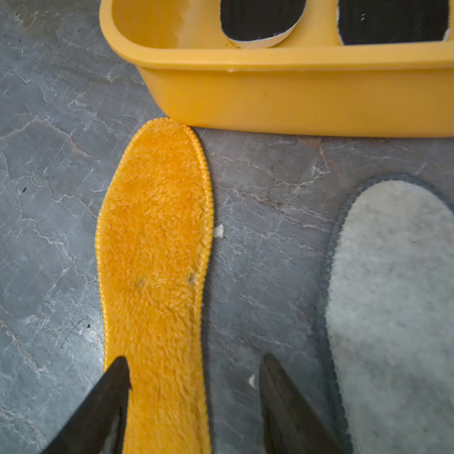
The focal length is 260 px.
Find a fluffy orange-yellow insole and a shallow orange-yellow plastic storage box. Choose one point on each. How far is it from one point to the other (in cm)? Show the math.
Fluffy orange-yellow insole: pixel (154, 224), depth ≈ 17.2 cm
Shallow orange-yellow plastic storage box: pixel (311, 85), depth ≈ 12.3 cm
Gap across the image ≈ 10.1 cm
Depth gap = 17.2 − 12.3 = 4.9 cm
Total distance = √(gap across the image² + depth gap²) = √(10.1² + 4.9²) = 11.2 cm
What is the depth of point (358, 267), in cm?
13.8
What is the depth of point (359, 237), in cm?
14.2
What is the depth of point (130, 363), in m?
0.147
